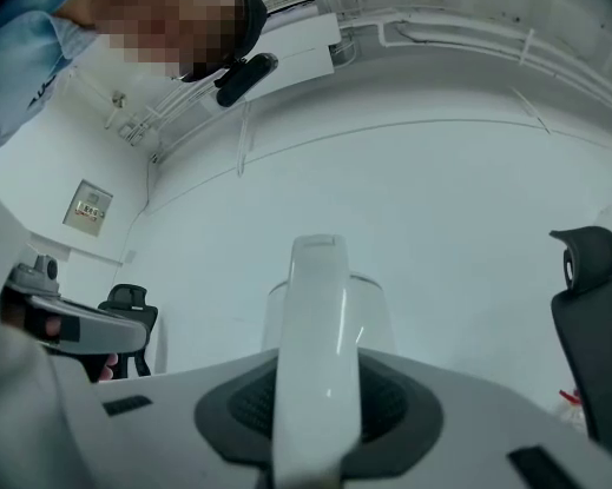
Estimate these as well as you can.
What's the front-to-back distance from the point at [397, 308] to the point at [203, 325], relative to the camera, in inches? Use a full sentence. In this image, the point at [203, 325] is behind the point at [397, 308] by roughly 12.1 inches.
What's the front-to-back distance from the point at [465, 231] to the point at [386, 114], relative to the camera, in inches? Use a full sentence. In this image, the point at [386, 114] is behind the point at [465, 231] by roughly 13.2 inches.
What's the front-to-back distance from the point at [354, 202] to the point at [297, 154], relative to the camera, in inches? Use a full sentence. In this image, the point at [297, 154] is behind the point at [354, 202] by roughly 9.1 inches.
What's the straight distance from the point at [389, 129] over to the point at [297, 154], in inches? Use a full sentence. A straight line from the point at [389, 129] to the point at [297, 154] would be 22.0 inches long.
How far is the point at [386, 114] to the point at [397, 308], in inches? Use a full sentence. Going straight from the point at [386, 114] to the point at [397, 308] covers 43.5 inches.
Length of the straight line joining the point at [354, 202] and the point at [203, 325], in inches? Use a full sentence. The point at [354, 202] and the point at [203, 325] are 41.1 inches apart.
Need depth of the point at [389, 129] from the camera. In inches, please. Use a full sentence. The distance from the camera to the point at [389, 129] comes out to 34.3 inches.
